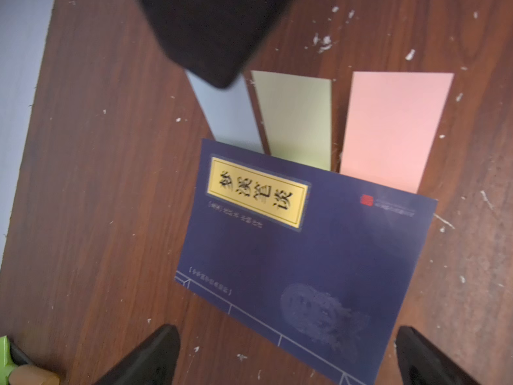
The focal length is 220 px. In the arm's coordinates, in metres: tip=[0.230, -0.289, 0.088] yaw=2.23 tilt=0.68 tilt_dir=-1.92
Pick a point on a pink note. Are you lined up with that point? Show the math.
Pink note: at (396, 102)
Spot straight below the gripper: (323, 282)
Gap right in the picture ~ 0.052 m
Gap up in the picture ~ 0.118 m
Picture right, in the arm's axes = (cos(yaw), sin(yaw)) = (cos(2.23), sin(2.23)) = (-0.612, 0.790)
Picture up, in the arm's axes = (-sin(yaw), cos(yaw)) = (-0.790, -0.612)
Move = gap right * picture right + gap up * picture up = 0.052 * (-0.612, 0.790) + 0.118 * (-0.790, -0.612) = (-0.125, -0.031) m
Target = tip + move = (0.230, -0.289) + (-0.125, -0.031) = (0.105, -0.320) m
Distance to move = sqrt((-0.125)**2 + (-0.031)**2) = 0.129 m
Lined up (within 0.02 m)? 0.129 >= 0.02, so no
